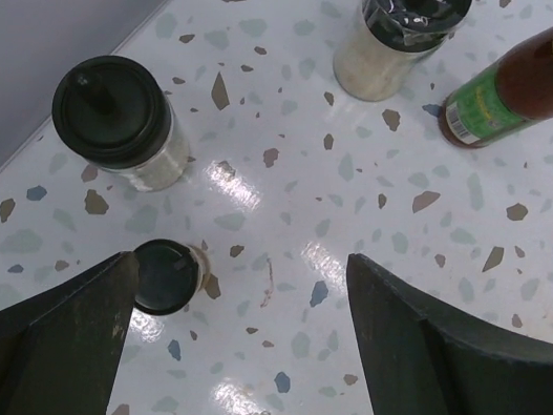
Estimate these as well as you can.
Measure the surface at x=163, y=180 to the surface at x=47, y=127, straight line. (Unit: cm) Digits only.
11.6
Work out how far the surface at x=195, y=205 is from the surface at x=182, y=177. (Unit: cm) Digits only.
2.6
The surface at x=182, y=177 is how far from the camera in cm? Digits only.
33.0
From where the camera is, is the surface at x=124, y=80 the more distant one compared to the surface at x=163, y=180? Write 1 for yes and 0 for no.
0
